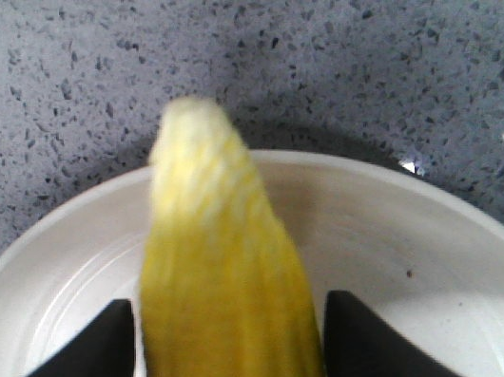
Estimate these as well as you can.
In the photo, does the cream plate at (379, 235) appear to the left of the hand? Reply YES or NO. NO
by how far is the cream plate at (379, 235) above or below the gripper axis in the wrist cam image Up: 1.6 cm
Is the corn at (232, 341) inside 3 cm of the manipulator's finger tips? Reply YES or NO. YES
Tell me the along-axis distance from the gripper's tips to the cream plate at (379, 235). 2.1 cm
